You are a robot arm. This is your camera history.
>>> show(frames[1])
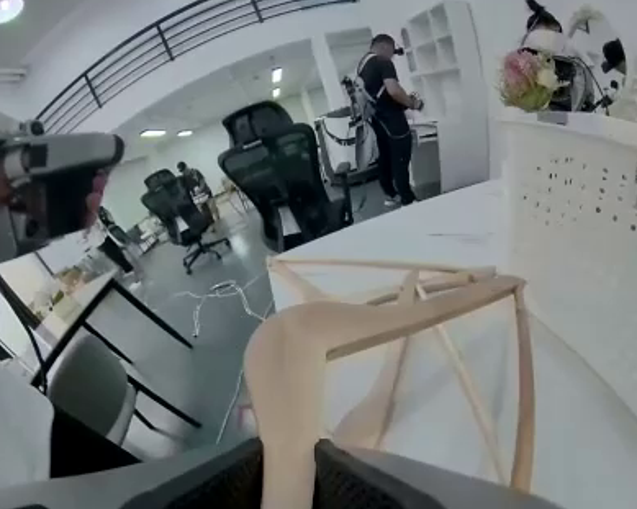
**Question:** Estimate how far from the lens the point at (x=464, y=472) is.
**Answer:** 5.6in

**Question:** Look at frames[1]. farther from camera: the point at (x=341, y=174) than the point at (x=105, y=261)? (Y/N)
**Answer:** N

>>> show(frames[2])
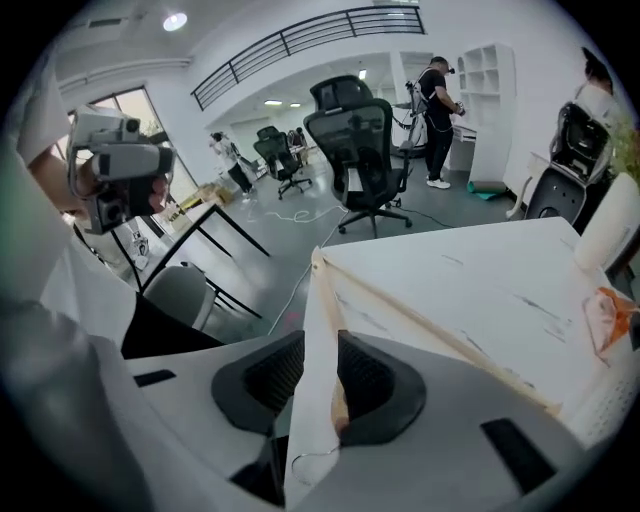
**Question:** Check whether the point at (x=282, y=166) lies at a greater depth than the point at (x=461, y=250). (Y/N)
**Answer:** Y

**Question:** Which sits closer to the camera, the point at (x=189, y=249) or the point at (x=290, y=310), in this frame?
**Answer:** The point at (x=290, y=310)

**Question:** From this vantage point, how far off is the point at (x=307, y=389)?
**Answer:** 5.6in

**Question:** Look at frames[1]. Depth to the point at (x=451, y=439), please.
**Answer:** 6.7in

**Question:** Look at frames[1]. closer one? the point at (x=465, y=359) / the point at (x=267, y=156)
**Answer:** The point at (x=465, y=359)

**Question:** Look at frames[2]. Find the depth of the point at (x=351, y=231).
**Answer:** 56.6in

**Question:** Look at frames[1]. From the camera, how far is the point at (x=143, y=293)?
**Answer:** 105.1in

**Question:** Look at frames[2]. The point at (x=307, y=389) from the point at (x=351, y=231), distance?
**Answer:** 54.8in

